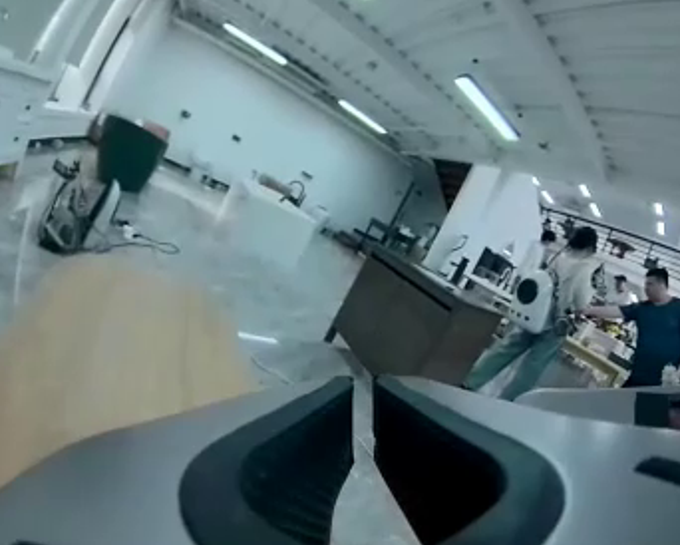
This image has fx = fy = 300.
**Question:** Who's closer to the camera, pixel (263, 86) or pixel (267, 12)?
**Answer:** Pixel (267, 12)

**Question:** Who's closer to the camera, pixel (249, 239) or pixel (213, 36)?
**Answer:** Pixel (249, 239)

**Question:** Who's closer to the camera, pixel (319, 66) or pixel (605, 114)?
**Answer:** Pixel (605, 114)

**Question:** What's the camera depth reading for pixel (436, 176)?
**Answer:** 4.96 metres

